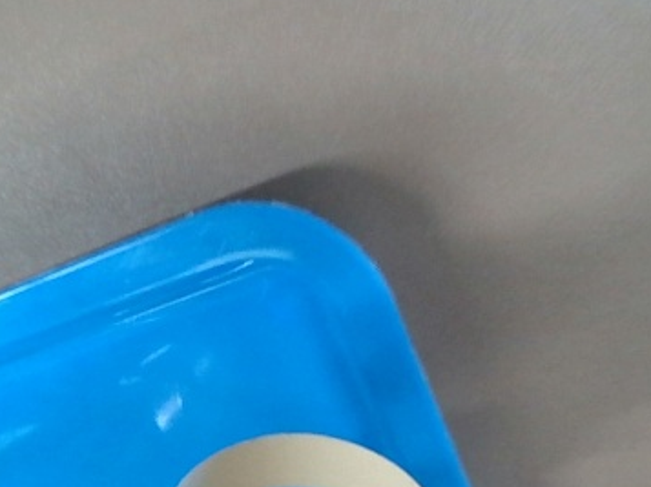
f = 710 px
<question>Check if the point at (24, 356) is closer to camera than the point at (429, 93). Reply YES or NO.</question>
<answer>NO</answer>
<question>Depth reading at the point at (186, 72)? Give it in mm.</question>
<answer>approximately 194 mm</answer>
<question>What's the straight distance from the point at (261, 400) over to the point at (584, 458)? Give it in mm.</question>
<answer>approximately 100 mm</answer>
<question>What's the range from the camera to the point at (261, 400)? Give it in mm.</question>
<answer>approximately 212 mm</answer>
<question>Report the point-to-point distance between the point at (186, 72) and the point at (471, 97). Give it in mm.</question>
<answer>approximately 76 mm</answer>
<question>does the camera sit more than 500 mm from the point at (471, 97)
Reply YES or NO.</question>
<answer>NO</answer>
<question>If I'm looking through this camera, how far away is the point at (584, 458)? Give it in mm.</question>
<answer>approximately 208 mm</answer>
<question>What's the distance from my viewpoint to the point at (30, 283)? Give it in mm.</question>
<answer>approximately 183 mm</answer>
